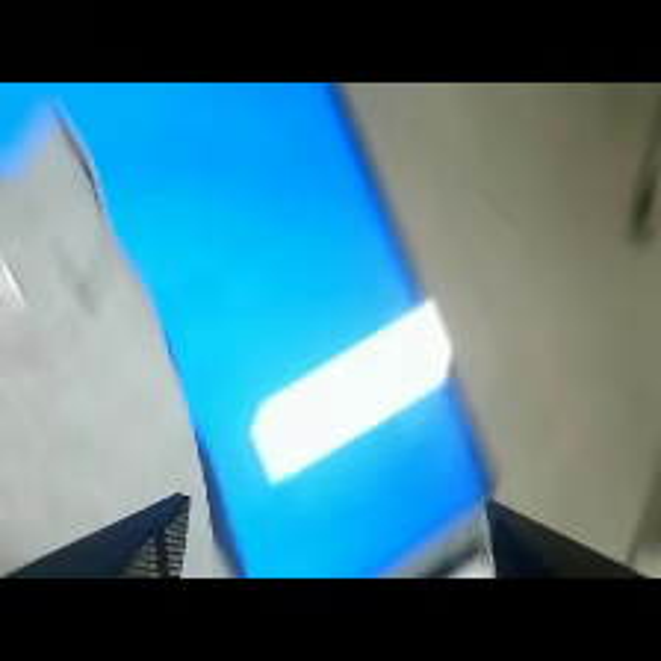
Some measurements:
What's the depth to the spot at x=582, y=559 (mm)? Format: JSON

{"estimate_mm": 124}

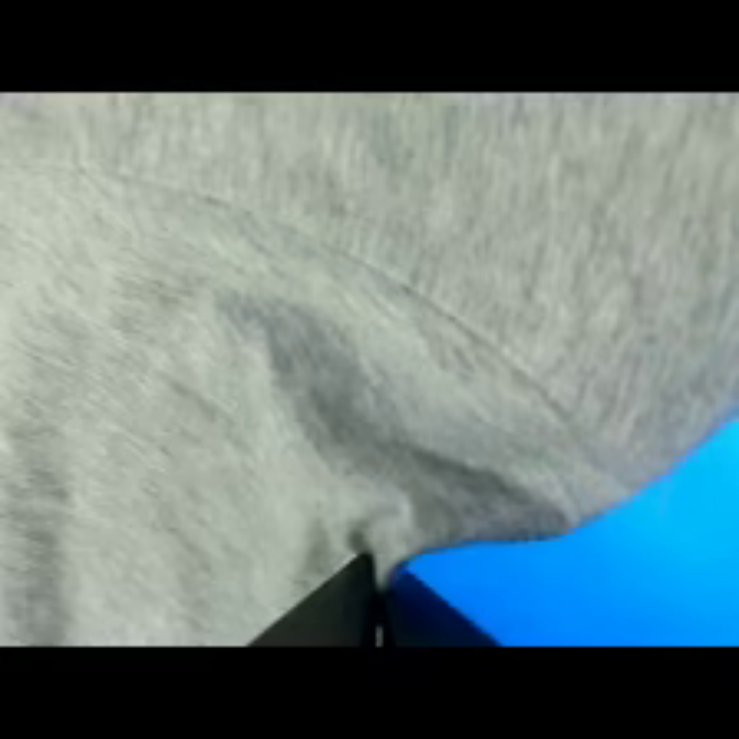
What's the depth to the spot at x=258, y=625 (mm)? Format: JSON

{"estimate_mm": 188}

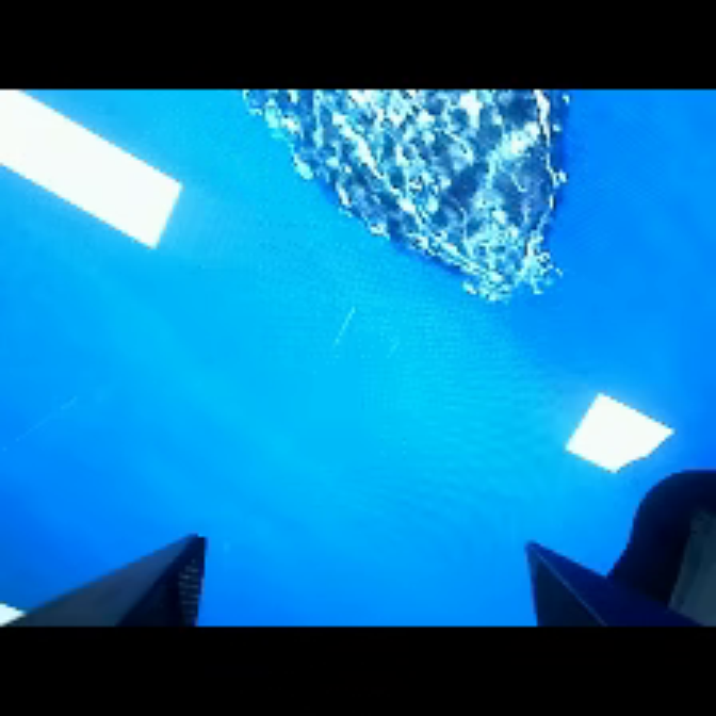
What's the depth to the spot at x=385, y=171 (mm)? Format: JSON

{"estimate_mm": 348}

